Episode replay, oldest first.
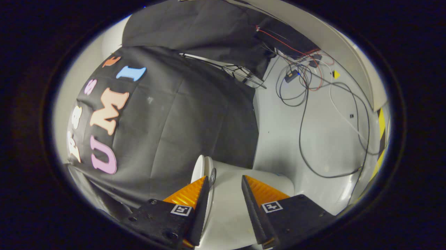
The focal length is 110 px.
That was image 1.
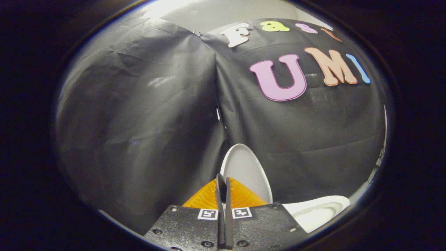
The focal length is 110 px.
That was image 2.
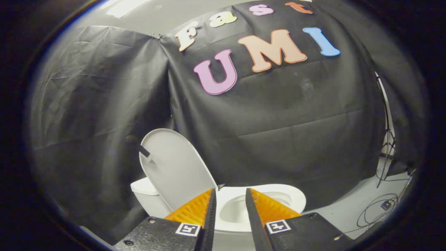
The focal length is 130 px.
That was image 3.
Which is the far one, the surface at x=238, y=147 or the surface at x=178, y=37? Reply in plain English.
Of the surface at x=238, y=147 and the surface at x=178, y=37, the camera is farther from the surface at x=178, y=37.
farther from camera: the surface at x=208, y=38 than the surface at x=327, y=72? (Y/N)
Y
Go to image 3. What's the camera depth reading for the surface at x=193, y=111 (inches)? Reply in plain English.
As far as I can tell, the surface at x=193, y=111 is 34.3 inches from the camera.
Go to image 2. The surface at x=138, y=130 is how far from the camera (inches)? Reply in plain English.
The distance between the lens and the surface at x=138, y=130 is 10.6 inches.
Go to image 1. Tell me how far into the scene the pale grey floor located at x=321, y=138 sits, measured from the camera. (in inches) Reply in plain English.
The range from the camera to the pale grey floor located at x=321, y=138 is 10.4 inches.
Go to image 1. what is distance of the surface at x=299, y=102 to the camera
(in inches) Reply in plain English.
The surface at x=299, y=102 has a depth from the camera of 17.2 inches.
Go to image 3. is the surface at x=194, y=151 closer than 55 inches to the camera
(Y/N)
Y
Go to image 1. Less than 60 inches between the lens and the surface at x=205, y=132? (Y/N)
Y
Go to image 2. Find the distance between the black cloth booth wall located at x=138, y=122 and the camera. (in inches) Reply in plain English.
The distance between the lens and the black cloth booth wall located at x=138, y=122 is 10.8 inches.
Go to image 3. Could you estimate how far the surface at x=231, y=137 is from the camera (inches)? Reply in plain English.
The camera is separated from the surface at x=231, y=137 by 28.8 inches.
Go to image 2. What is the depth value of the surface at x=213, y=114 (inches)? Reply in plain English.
The estimated depth of the surface at x=213, y=114 from the camera is 22.8 inches.
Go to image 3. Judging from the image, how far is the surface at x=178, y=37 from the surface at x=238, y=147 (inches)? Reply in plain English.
The surface at x=238, y=147 lies at a distance from the surface at x=178, y=37 of about 52.2 inches.
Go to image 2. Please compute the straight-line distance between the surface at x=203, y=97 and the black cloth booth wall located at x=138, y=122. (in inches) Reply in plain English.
The estimated distance from the black cloth booth wall located at x=138, y=122 to the surface at x=203, y=97 is 13.6 inches.
